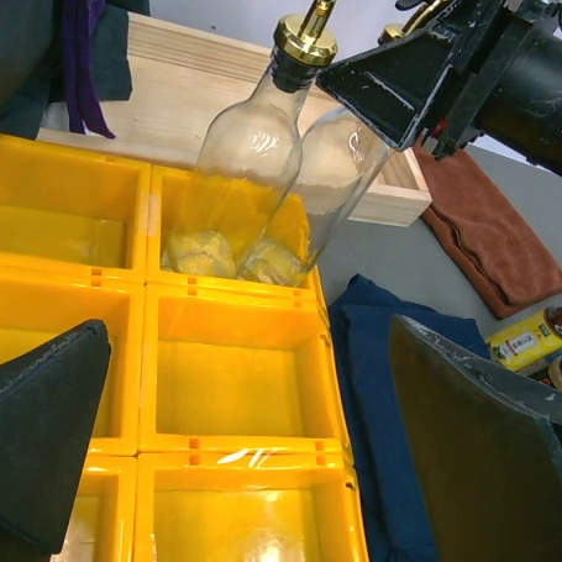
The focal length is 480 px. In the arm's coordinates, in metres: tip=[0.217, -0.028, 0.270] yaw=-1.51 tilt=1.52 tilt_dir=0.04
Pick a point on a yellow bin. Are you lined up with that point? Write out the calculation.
Yellow bin: pixel (205, 507)
Where the gripper would land, going straight down: (143, 468)
Error right in the image: about 0.061 m
Error up in the image: about -0.004 m
Image right, in the arm's axes = (cos(yaw), sin(yaw)) = (cos(-1.51), sin(-1.51)) = (0.061, -0.998)
Image up, in the arm's axes = (-sin(yaw), cos(yaw)) = (0.998, 0.061)
Move = error right * image right + error up * image up = 0.061 * (0.061, -0.998) + (-0.004) * (0.998, 0.061) = (0.000, -0.061) m
Target = tip + move = (0.217, -0.028) + (0.000, -0.061) = (0.217, -0.089) m
Length of the move = sqrt(0.000^2 + (-0.061)^2) = 0.061 m
Lined up (within 0.02 m)? 0.061 >= 0.02, so no
